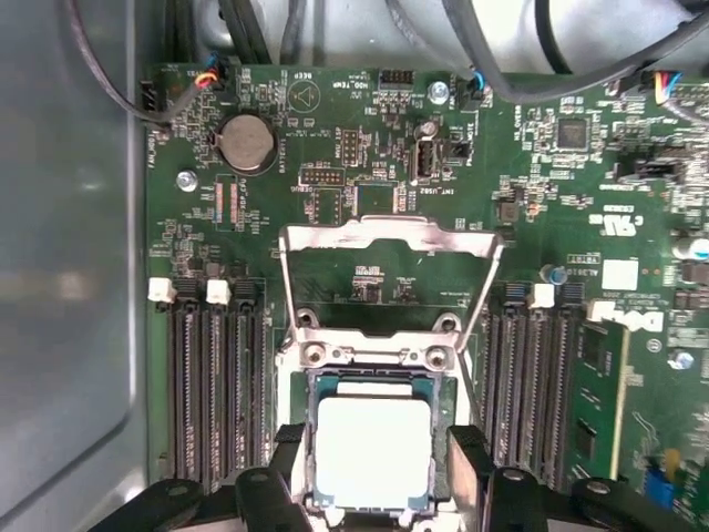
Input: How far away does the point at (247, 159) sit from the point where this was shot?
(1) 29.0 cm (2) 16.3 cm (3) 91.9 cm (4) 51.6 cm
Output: (2)
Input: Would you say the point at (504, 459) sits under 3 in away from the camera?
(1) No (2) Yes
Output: (1)
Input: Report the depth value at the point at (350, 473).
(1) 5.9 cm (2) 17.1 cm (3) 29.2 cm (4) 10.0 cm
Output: (2)
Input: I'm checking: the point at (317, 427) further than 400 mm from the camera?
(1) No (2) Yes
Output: (1)
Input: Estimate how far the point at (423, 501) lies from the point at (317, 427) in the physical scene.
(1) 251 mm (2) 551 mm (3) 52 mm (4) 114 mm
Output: (3)
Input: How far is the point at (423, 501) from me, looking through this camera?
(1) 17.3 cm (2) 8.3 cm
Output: (1)
